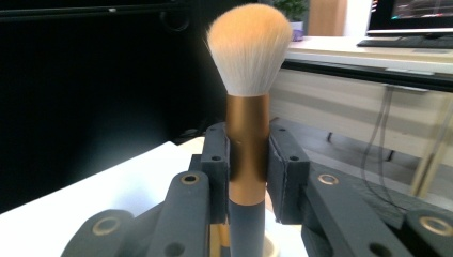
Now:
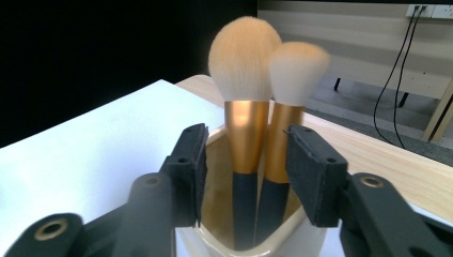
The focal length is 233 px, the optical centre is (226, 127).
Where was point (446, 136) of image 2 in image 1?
[432, 192]
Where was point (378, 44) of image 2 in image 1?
[362, 105]
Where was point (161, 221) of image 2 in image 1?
on the gripper
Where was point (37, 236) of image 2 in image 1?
on the gripper
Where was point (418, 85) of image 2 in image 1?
[400, 143]
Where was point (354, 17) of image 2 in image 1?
[340, 81]
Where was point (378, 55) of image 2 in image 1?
[363, 114]
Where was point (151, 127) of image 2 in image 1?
[158, 188]
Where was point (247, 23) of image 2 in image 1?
moved
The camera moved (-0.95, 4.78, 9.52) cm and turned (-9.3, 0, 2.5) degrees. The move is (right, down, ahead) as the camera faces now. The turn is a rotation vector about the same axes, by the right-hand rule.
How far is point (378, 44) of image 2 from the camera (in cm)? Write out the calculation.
Same point in image 1: (362, 105)
Lens distortion: small
With the camera's turn undone = (362, 105) rotated by (9.3, 0, -2.5) degrees = (364, 60)
Parallax in y = 60 - 44 = 16 px
Pixels from centre = 60 - 127 = -67 px
Depth = (focal length * move down - pixels from centre * move ahead) / parallax = (233 * 4.78 - (-67) * 9.52) / 16 = (1113.74 - (-637.84)) / 16 = 1751.58 / 16 = 109.5 cm
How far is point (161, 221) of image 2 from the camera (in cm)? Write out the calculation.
Same point in image 1: it moves with the camera, so can't triangulate
Depth by eye ~ 5.3 cm
